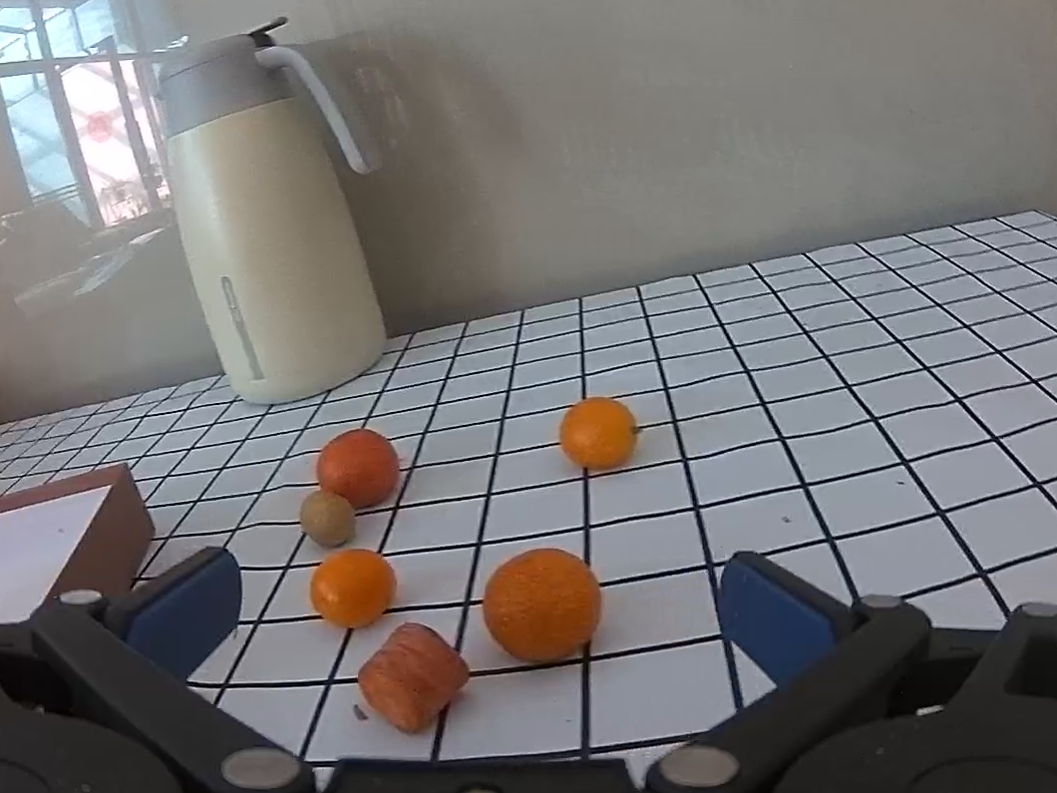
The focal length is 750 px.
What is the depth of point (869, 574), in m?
0.229
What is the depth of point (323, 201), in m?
0.523
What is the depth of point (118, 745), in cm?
5.5
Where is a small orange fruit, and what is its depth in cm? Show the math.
Position in the image: (541, 596)
Edges: (483, 604), (600, 604)
Apparent size = 600 − 483 = 117 px
True size ≈ 3.9 cm
Depth = focal length × true size ÷ apparent size = 750 × 3.9 ÷ 117 = 25.0 cm
